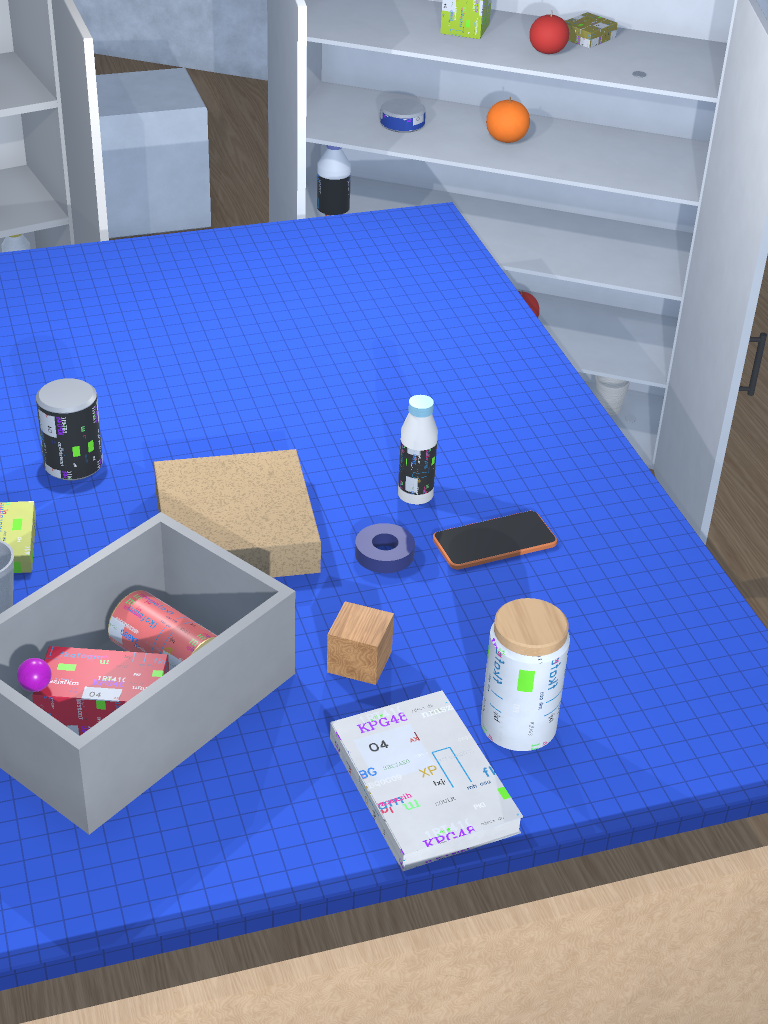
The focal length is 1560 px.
| farthest of the spot at [14, 107] and the can at [69, 429] | the spot at [14, 107] |
| the spot at [703, 822]-the phone at [494, 539] closer to camera | the spot at [703, 822] |
| the bottle at [418, 452] observed depth | 6.2 feet |
